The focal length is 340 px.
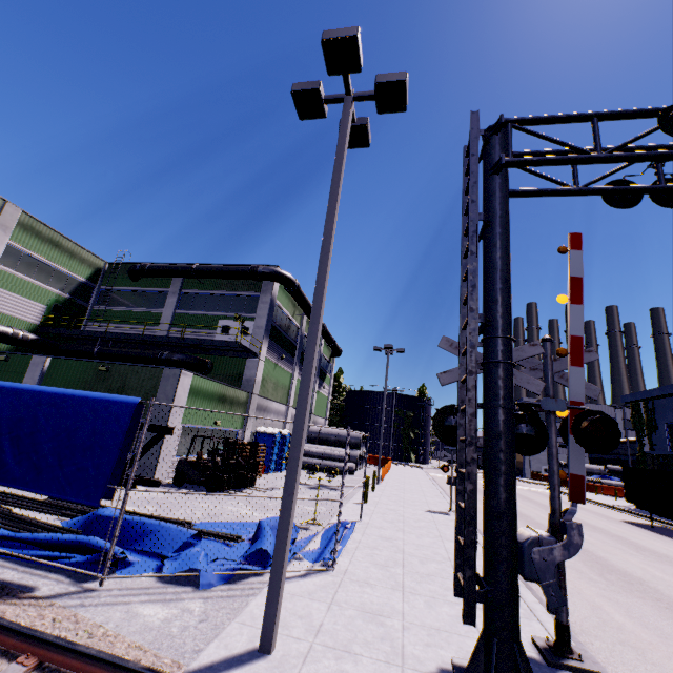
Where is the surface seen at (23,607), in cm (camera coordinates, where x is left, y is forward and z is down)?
(451, 485, 390)

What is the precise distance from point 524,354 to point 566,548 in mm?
3074

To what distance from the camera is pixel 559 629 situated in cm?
521

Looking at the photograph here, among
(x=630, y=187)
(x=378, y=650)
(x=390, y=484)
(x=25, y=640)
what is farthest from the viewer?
(x=390, y=484)

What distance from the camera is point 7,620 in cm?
407

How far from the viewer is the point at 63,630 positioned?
14.6 ft

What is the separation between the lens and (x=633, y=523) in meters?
22.8

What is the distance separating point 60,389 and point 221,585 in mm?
5125

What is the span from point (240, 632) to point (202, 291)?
25382mm

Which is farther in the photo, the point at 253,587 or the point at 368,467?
the point at 368,467

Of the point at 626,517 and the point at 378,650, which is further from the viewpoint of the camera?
the point at 626,517

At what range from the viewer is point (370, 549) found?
9.20 metres

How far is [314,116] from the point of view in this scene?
7.66 metres

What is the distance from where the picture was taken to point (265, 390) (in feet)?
85.2

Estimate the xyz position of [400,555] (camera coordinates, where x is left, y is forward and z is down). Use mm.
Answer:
(-1700, 8992, 5859)

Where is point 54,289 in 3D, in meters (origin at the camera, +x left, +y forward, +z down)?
(21.50, 25.62, -3.56)

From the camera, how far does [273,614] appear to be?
450 cm

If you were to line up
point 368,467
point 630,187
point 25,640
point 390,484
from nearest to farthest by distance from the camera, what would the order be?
point 25,640
point 630,187
point 390,484
point 368,467

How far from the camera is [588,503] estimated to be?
32375 mm

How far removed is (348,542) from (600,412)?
7135mm

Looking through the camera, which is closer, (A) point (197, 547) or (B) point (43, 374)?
(A) point (197, 547)

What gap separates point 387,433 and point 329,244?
2348 inches

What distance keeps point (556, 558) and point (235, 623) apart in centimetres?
501
